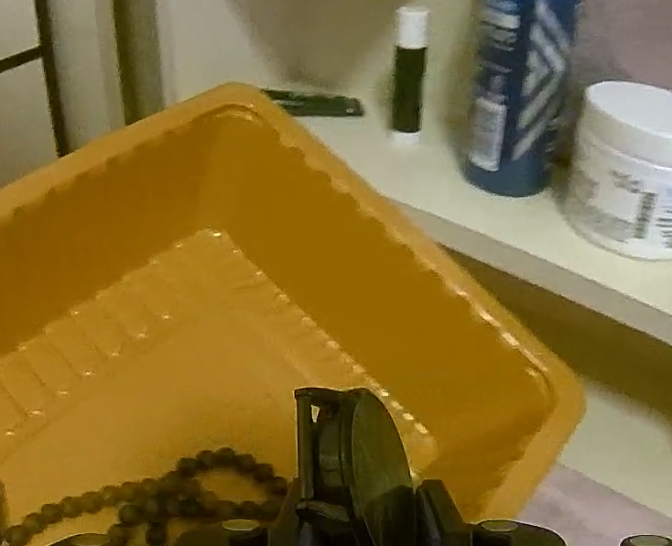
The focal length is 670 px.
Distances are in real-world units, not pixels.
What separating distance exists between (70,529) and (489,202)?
0.715ft

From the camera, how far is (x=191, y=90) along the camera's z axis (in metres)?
0.363

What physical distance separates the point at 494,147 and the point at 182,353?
15.9 cm

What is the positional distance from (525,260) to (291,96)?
6.71 inches

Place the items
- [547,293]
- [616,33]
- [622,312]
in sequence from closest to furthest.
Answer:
1. [622,312]
2. [616,33]
3. [547,293]

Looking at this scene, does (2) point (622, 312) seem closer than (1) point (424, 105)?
Yes

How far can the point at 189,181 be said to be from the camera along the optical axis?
0.984 ft

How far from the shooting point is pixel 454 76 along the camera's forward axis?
0.345m

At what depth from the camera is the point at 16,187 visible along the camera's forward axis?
0.227 meters

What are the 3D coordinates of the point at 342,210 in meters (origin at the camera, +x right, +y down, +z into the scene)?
(0.003, -0.026, 0.288)

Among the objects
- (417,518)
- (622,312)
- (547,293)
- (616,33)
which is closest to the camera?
(417,518)

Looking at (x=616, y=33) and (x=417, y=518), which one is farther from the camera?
(x=616, y=33)

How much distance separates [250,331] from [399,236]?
0.077m

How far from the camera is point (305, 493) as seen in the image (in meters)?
0.109

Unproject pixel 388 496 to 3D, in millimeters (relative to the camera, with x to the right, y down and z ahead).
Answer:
(9, 39, 116)

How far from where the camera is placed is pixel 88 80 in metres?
0.503

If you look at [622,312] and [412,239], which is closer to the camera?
[622,312]

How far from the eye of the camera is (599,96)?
0.848 feet

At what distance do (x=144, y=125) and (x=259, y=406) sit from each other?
0.408ft

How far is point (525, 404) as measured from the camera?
0.271 m

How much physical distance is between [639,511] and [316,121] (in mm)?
257

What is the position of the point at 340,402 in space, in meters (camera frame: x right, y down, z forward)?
(0.001, 0.023, 0.122)

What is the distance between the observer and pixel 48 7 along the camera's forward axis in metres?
0.486
